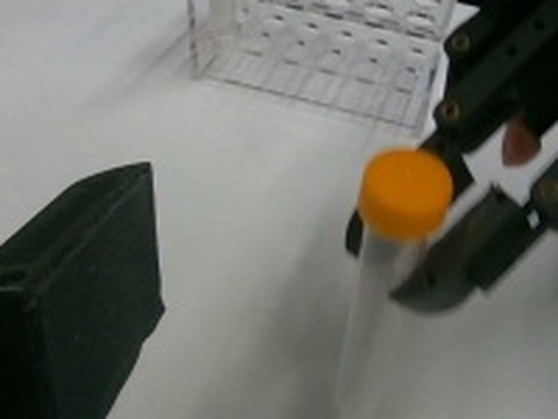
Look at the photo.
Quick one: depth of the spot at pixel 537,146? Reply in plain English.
The distance from the camera to the spot at pixel 537,146 is 7.8 in.
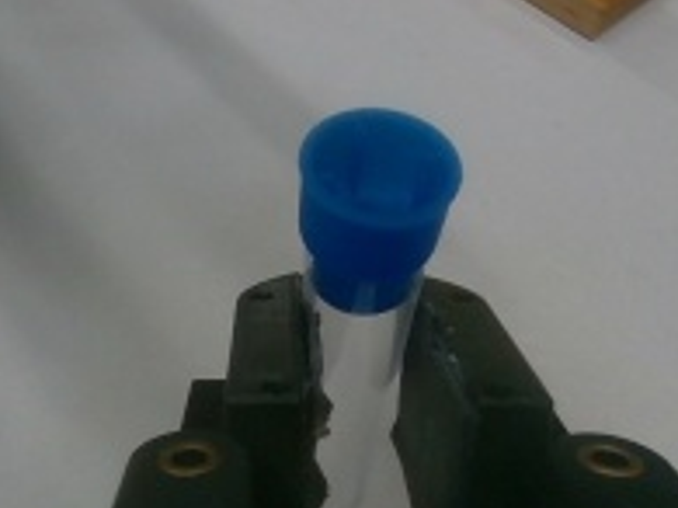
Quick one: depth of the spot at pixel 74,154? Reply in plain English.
The distance from the camera to the spot at pixel 74,154 is 10.0 in.
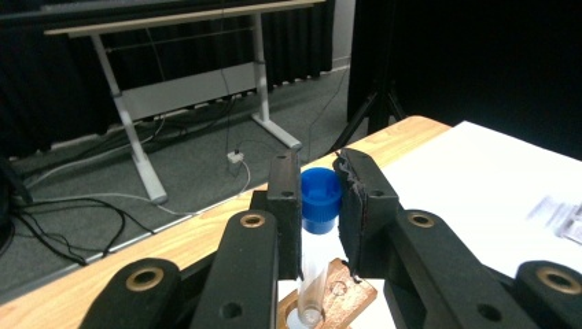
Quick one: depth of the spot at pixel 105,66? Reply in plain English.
The distance from the camera to the spot at pixel 105,66 is 49.1 in.
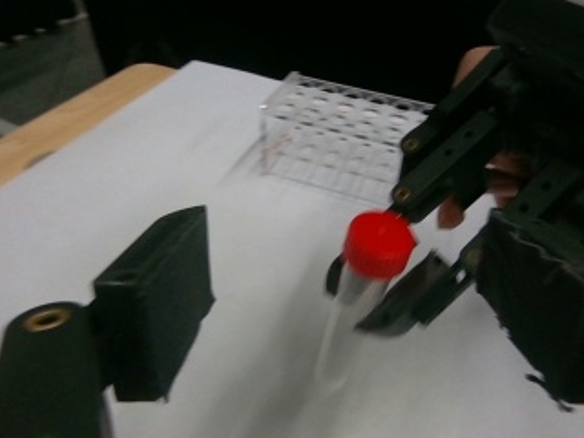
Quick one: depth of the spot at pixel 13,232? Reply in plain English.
The distance from the camera to the spot at pixel 13,232 is 12.7 in.
